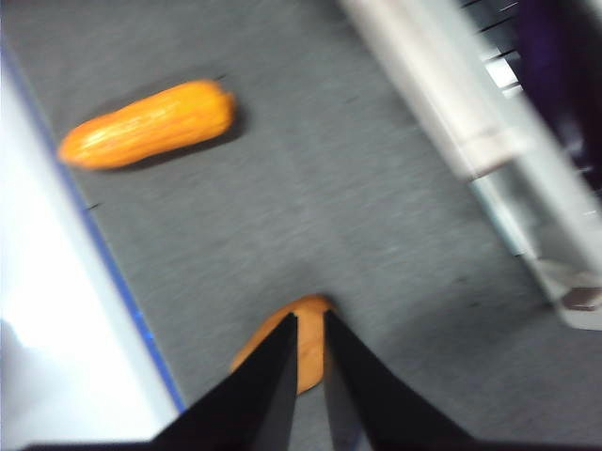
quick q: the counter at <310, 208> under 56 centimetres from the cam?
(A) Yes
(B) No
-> (A) Yes
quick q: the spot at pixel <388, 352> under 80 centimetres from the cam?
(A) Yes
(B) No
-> (A) Yes
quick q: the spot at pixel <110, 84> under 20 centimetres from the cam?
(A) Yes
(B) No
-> (B) No
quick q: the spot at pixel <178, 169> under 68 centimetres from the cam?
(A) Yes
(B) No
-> (A) Yes
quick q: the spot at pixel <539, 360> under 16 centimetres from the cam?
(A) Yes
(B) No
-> (B) No
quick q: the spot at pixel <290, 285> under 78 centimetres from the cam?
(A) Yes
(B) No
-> (A) Yes
